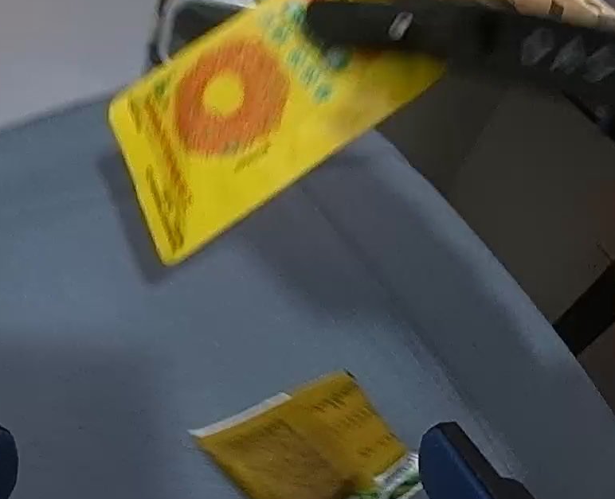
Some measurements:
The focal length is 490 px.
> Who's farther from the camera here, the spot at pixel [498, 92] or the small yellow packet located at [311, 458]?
the spot at pixel [498, 92]
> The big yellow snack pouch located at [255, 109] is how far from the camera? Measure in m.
0.172 metres
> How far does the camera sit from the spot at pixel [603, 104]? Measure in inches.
3.3 inches
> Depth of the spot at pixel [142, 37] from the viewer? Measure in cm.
29.1 centimetres
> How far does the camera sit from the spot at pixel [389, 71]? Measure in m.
0.154 metres
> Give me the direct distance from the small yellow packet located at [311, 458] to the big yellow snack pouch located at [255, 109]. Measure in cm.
12.5 centimetres
